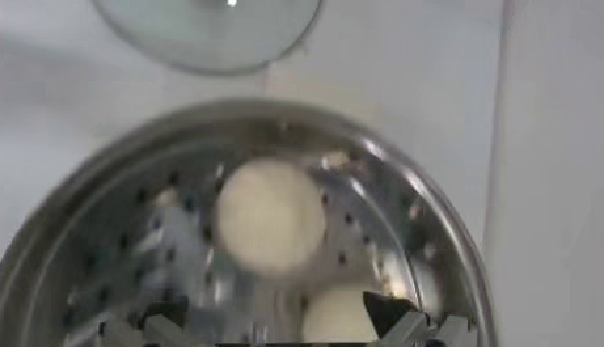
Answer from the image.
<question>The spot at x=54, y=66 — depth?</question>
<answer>43.2cm</answer>
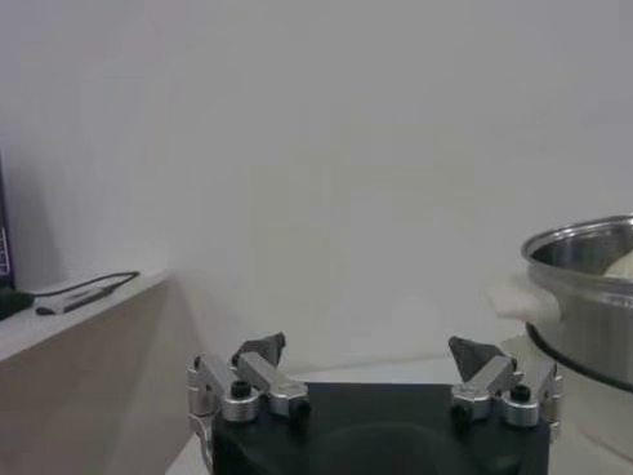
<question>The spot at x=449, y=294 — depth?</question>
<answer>65.9cm</answer>
